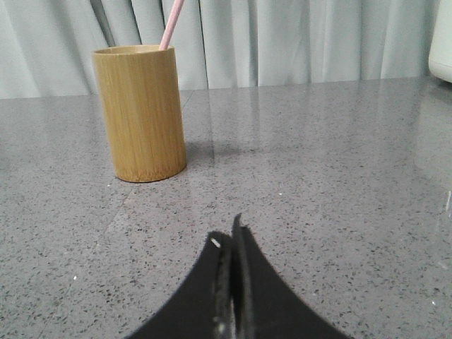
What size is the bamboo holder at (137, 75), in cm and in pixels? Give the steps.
Physical span ≈ 14.9 cm
Opposite edges: (132, 46), (148, 181)
Span in pixels = √((148 − 132)² + (181 − 46)²) = 136 px
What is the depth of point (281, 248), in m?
0.253
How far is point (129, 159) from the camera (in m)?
0.355
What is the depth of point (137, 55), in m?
0.314
